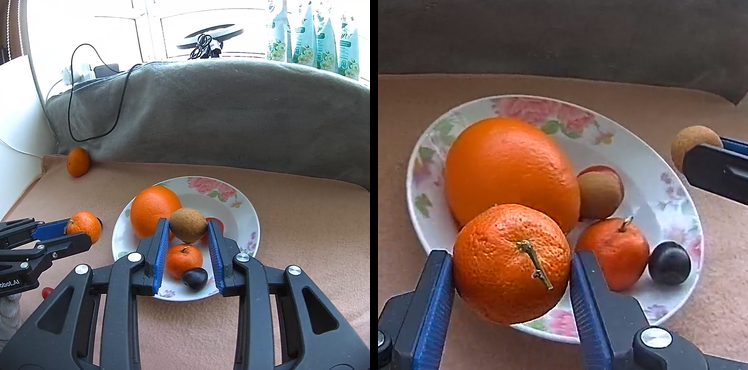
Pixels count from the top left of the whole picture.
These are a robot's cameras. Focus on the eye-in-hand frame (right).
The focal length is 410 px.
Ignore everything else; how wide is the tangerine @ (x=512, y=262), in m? Around 0.034 metres.
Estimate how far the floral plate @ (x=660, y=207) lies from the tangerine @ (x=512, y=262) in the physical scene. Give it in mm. Around 177 millimetres.
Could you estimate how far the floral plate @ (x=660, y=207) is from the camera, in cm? Around 25.6 centimetres.
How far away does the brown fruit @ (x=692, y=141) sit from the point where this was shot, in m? Around 0.169 metres.
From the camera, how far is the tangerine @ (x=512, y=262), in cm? Around 10.8 centimetres.
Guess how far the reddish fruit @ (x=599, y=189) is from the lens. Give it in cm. Around 21.7 centimetres.
